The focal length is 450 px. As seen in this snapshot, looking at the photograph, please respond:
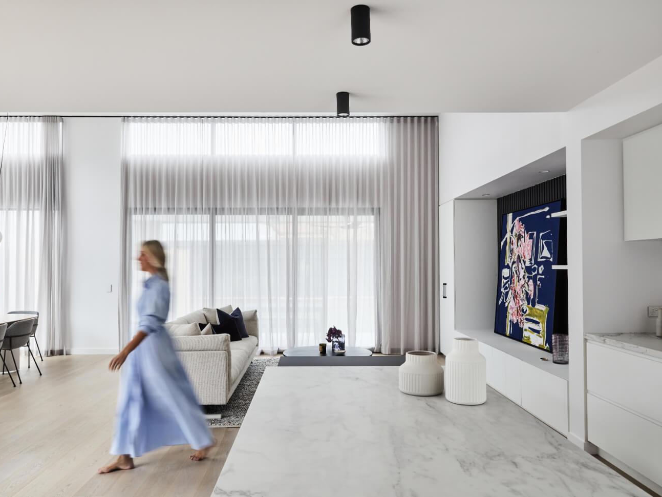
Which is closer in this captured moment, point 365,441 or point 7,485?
point 365,441

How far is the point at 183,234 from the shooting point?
6566 millimetres

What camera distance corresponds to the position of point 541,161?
375 centimetres

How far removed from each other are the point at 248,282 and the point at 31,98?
155 inches

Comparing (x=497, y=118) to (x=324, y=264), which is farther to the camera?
(x=324, y=264)

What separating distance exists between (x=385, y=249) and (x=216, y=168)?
2.74 m

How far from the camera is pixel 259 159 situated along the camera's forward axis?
21.8ft

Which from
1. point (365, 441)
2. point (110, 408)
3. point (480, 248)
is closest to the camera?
point (365, 441)

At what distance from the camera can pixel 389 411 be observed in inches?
56.8

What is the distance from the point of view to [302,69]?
2649mm

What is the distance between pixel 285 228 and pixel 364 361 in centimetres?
287

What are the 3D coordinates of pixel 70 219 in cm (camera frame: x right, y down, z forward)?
(-384, -43, 661)

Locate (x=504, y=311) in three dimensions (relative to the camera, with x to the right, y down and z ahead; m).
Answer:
(2.02, 0.74, 5.33)

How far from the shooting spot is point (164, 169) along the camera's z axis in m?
6.58

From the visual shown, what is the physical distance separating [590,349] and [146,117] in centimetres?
626

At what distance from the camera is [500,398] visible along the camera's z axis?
62.2 inches

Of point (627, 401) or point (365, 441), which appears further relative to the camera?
point (627, 401)

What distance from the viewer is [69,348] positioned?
21.6 feet

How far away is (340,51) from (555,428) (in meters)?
3.13

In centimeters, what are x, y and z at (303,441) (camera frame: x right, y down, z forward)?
(-7, 51, 120)

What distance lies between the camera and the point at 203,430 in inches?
116

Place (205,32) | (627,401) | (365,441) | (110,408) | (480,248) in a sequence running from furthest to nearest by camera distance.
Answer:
(480,248), (110,408), (627,401), (205,32), (365,441)

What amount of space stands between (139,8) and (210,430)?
9.59 ft
